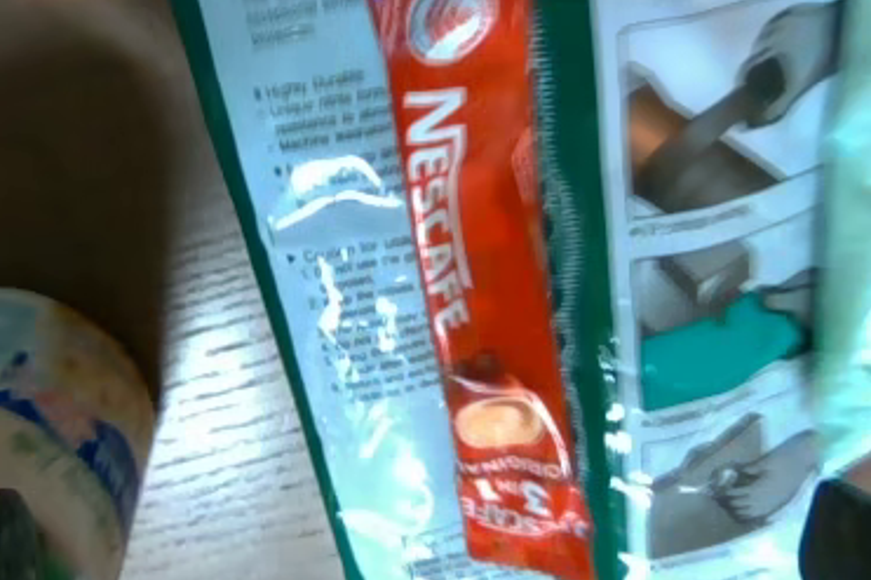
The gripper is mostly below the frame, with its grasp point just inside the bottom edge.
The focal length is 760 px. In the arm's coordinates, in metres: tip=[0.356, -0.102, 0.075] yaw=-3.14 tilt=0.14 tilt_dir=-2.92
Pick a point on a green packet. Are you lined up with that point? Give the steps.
Green packet: at (684, 52)
Where the gripper would land: (358, 307)
Gap right in the picture ≈ 0.062 m
Gap up in the picture ≈ 0.052 m
Picture right, in the arm's axes = (cos(yaw), sin(yaw)) = (cos(-3.14), sin(-3.14)) = (-1.000, -0.002)
Picture up, in the arm's axes = (-sin(yaw), cos(yaw)) = (0.002, -1.000)
Move = gap right * picture right + gap up * picture up = 0.062 * (-1.000, -0.002) + 0.052 * (0.002, -1.000) = (-0.062, -0.052) m
Target = tip + move = (0.356, -0.102) + (-0.062, -0.052) = (0.294, -0.154) m
Distance to move = sqrt((-0.062)^2 + (-0.052)^2) = 0.081 m
Lined up (within 0.02 m)? 0.081 >= 0.02, so no
